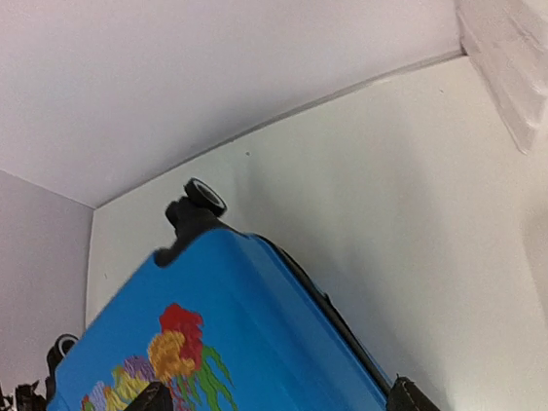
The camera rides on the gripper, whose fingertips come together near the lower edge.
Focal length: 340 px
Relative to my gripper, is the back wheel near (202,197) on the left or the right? left
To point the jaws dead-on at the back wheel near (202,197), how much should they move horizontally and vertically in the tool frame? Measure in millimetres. 80 mm to the left, then 35 mm down
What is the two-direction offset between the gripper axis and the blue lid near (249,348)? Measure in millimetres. 21 mm to the left, then 91 mm down
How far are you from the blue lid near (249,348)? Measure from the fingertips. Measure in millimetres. 145 mm
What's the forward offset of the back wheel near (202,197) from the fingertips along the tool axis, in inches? 10.7 in
